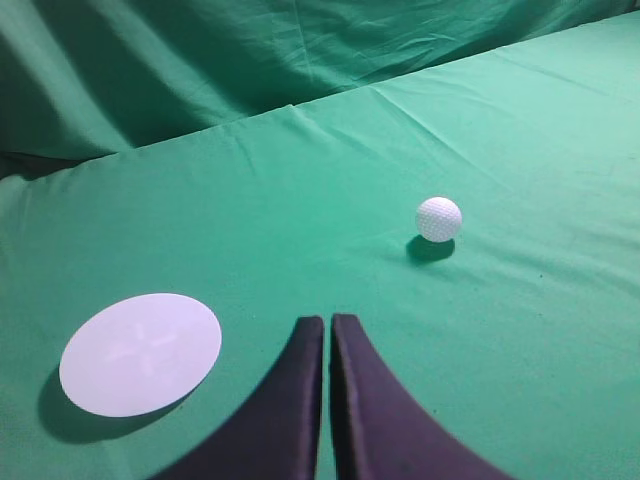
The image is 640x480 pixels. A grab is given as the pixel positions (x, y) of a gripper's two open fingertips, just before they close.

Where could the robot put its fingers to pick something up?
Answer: [[412, 239], [466, 225]]

